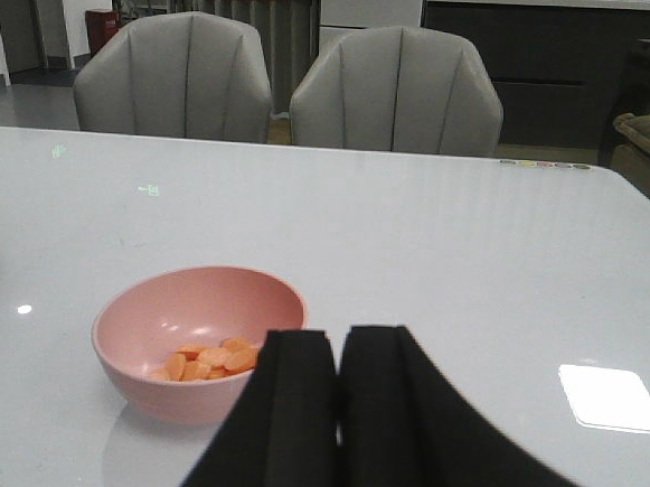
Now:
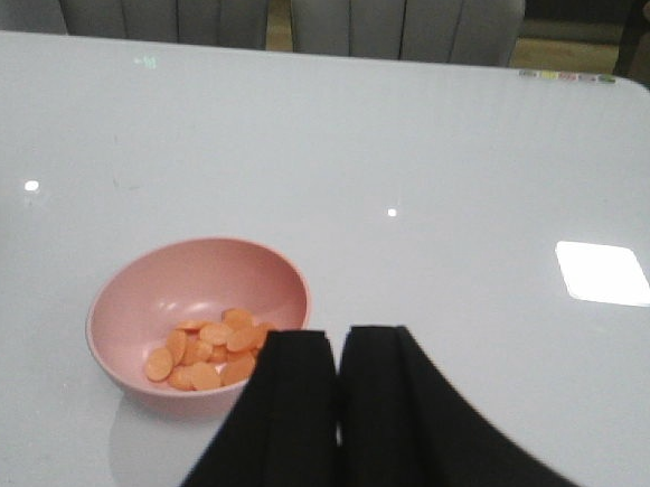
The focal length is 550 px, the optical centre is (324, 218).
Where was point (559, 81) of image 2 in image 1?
[537, 167]
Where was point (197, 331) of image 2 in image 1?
[196, 354]
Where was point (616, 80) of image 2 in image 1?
[591, 167]
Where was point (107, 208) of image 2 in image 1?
[113, 260]
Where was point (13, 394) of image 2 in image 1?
[10, 412]
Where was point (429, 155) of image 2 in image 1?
[419, 221]
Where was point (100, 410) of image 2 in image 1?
[95, 426]
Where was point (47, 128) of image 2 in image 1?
[59, 198]
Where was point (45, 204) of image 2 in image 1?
[53, 257]
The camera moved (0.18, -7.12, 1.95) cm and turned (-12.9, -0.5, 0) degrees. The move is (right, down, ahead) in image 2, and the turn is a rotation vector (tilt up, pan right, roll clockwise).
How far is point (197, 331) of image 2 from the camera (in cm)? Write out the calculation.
Same point in image 1: (196, 354)
Lens distortion: small
With the camera's turn undone = (196, 354) rotated by (12.9, 0.5, 0) degrees = (205, 227)
Shift in y = 227 - 331 = -104 px
Pixels from centre = 227 - 218 = 9 px
Depth = (focal length × move down - pixels from centre × move ahead) / shift = (550 × (-7.12) - 9 × 1.95) / (-104) = (-3916 - 17.55) / (-104) = -3933.55 / (-104) = 37.8 cm
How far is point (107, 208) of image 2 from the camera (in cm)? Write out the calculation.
Same point in image 1: (113, 260)
Lens distortion: small
With the camera's turn undone = (113, 260) rotated by (12.9, 0.5, 0) degrees = (117, 136)
Shift in y = 136 - 208 = -72 px
Pixels from centre = 136 - 218 = -82 px
Depth = (focal length × move down - pixels from centre × move ahead) / shift = (550 × (-7.12) - (-82) × 1.95) / (-72) = (-3916 - (-159.9)) / (-72) = -3756.1 / (-72) = 52.2 cm
